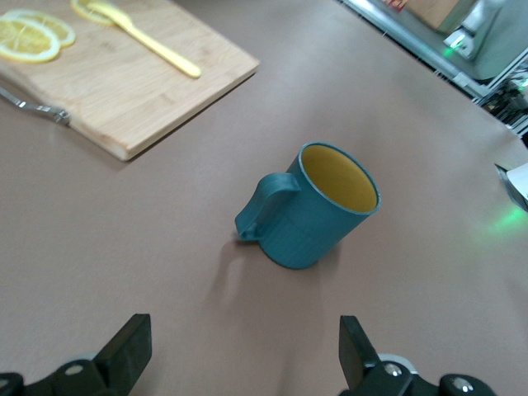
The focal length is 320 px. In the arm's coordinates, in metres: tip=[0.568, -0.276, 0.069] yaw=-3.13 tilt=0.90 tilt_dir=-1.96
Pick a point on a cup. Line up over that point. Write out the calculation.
Cup: at (318, 207)
Going straight down, the gripper lands at: (202, 361)
Error right in the image ≈ 0.055 m
Error up in the image ≈ 0.094 m
Image right, in the arm's axes = (cos(yaw), sin(yaw)) = (cos(-3.13), sin(-3.13)) = (-1.000, -0.012)
Image up, in the arm's axes = (-sin(yaw), cos(yaw)) = (0.012, -1.000)
Move = error right * image right + error up * image up = 0.055 * (-1.000, -0.012) + 0.094 * (0.012, -1.000) = (-0.054, -0.095) m
New position = tip + move = (0.568, -0.276) + (-0.054, -0.095) = (0.514, -0.371) m
Length of the move = sqrt((-0.054)^2 + (-0.095)^2) = 0.109 m
Lined up to begin with (within 0.02 m)? 0.109 >= 0.02, so no
